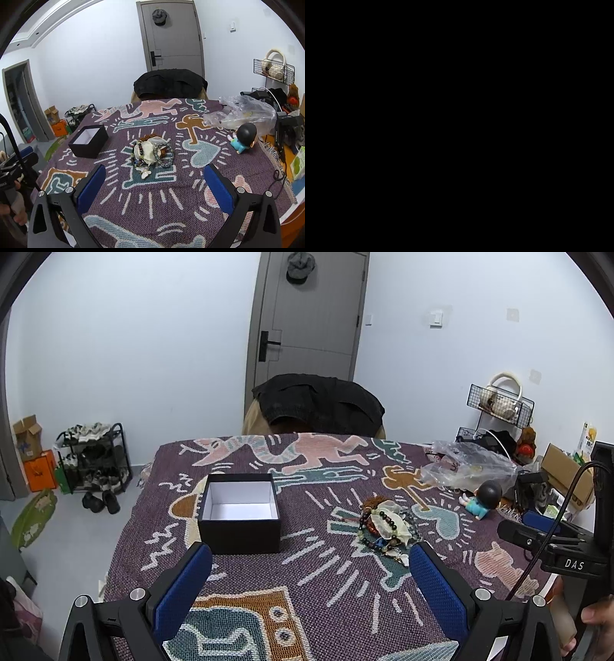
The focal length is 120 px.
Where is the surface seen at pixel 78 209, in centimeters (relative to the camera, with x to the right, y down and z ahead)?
(-4.9, 5.0, 5.1)

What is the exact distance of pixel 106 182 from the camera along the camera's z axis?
25.6 cm

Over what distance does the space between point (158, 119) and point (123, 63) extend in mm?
1497

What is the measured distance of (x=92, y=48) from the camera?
1325 millimetres

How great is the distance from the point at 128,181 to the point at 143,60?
1700mm

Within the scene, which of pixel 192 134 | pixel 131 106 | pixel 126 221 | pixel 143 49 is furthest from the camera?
pixel 143 49

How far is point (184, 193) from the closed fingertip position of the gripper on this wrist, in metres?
0.137

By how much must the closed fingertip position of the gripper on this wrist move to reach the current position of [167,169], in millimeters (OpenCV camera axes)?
(30, 56, 145)

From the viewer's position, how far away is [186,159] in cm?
29.0

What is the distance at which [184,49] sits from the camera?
1.383 meters

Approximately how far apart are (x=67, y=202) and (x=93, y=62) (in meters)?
2.036

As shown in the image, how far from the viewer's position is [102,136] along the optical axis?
385mm

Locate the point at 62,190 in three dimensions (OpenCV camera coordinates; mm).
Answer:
(-263, 169, 228)

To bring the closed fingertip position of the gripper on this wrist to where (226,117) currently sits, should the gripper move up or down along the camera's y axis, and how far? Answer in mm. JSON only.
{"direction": "up", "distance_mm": 81}

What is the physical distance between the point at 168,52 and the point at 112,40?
870 millimetres

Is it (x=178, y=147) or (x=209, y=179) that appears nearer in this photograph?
(x=209, y=179)

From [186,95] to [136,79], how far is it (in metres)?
1.232

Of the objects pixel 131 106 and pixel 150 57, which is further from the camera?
pixel 150 57

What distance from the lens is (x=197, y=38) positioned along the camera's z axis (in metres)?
1.268

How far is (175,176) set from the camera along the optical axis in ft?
0.824

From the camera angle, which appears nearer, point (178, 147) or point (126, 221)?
point (126, 221)

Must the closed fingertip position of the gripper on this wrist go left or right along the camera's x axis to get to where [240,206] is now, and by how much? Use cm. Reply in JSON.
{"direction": "right", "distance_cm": 5.0}

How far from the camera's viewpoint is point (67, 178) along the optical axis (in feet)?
0.865

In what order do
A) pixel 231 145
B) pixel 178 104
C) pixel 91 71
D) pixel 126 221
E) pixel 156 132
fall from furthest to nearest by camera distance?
pixel 91 71 → pixel 178 104 → pixel 156 132 → pixel 231 145 → pixel 126 221

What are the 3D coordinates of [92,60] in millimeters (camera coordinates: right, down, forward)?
(-982, -1128, 1442)

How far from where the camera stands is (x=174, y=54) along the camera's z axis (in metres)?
1.441

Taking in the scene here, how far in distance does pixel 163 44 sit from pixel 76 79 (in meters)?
1.556
